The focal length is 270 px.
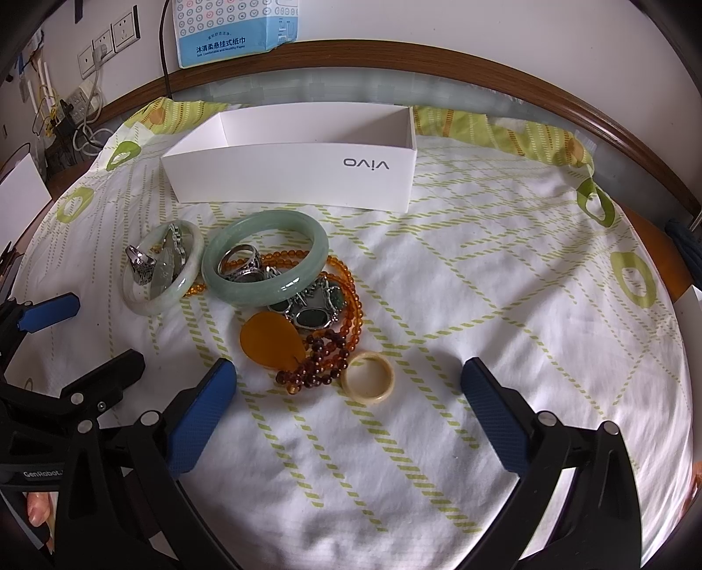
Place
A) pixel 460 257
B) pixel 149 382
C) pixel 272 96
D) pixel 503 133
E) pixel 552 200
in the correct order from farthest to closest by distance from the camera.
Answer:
pixel 272 96 > pixel 503 133 > pixel 552 200 > pixel 460 257 > pixel 149 382

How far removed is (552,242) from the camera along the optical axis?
0.515 feet

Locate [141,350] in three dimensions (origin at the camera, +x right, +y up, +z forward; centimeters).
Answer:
(-11.3, -3.4, 11.2)

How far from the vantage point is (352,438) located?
0.312ft

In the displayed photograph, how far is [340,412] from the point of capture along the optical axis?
101 mm

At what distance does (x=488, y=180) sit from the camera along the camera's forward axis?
203 millimetres

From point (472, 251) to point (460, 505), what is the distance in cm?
13.7

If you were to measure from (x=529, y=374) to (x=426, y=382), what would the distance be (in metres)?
0.053

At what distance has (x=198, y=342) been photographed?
11.7 cm

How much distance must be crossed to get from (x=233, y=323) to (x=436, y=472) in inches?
4.48

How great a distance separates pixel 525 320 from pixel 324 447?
11.6 cm

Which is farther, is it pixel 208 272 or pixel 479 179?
pixel 479 179

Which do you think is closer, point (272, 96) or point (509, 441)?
point (509, 441)

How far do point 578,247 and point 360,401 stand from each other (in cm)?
19.7

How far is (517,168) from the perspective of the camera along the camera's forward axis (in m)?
0.222

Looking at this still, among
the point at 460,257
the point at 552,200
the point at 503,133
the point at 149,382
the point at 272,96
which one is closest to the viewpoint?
the point at 149,382

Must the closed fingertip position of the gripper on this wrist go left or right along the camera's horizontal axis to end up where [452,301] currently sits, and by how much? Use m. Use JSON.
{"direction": "right", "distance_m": 0.051}

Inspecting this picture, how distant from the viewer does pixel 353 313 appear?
0.120m

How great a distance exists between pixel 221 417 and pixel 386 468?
0.231 feet

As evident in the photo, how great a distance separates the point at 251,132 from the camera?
0.720 feet

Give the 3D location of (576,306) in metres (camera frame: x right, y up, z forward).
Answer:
(0.138, -0.011, 0.121)

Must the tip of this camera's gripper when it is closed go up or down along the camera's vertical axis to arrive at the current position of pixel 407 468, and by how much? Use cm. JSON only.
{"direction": "down", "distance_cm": 3.4}

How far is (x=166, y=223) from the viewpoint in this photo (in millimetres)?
163

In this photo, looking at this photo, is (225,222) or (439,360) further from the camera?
(225,222)

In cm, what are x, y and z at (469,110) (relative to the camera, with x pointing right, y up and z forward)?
(16.4, 24.3, 28.5)

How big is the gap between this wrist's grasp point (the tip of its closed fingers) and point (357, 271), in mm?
47

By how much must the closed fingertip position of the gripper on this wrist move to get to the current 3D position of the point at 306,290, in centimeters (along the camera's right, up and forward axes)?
(-2.2, 3.5, 0.2)
